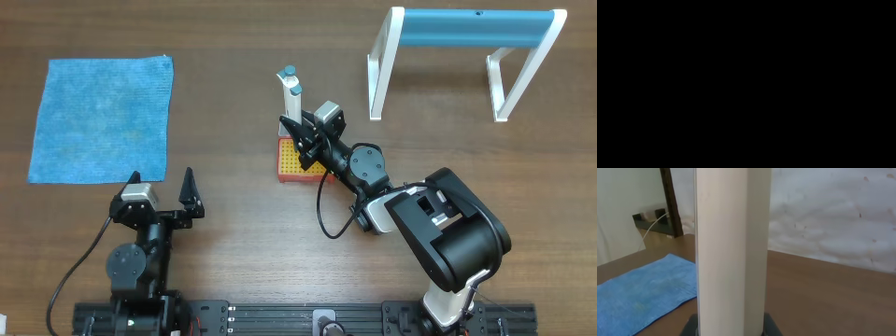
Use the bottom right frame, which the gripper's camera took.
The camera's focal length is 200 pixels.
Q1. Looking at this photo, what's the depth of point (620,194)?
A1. 1.401 meters.

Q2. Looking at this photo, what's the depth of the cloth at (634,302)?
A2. 0.423 meters.

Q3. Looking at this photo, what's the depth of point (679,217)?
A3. 0.932 meters.

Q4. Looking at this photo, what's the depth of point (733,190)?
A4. 0.061 meters.

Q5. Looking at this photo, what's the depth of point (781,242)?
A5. 0.572 meters.

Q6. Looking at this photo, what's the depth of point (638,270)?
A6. 0.587 meters.

